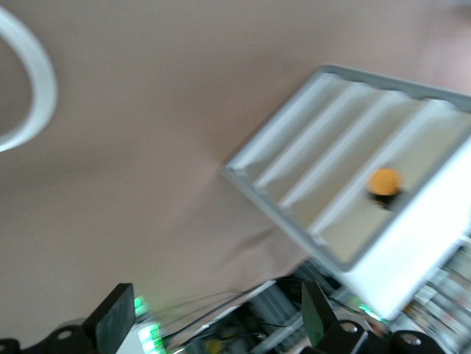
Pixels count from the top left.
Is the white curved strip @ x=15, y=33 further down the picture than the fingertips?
no
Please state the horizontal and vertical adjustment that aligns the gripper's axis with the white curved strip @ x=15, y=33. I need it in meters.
left 0.215 m, up 0.199 m
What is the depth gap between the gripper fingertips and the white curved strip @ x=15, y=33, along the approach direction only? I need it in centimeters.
~14.1 cm
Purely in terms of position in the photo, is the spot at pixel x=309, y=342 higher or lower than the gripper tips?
lower
